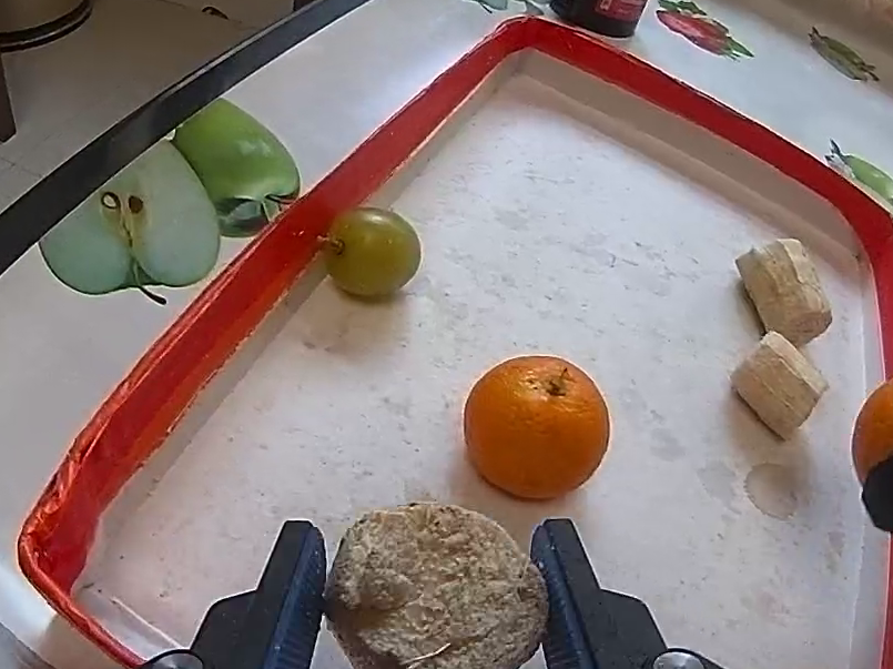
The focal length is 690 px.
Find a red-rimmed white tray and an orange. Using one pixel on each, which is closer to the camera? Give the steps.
Red-rimmed white tray: at (585, 198), depth: about 25.5 cm
Orange: at (536, 413), depth: about 15.5 cm
Comparison: 15.5 < 25.5
Answer: orange
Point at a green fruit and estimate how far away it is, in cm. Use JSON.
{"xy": [234, 153], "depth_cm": 21.3}
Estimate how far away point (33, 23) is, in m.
1.476
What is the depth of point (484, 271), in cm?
21.9
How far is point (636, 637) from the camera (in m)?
0.087
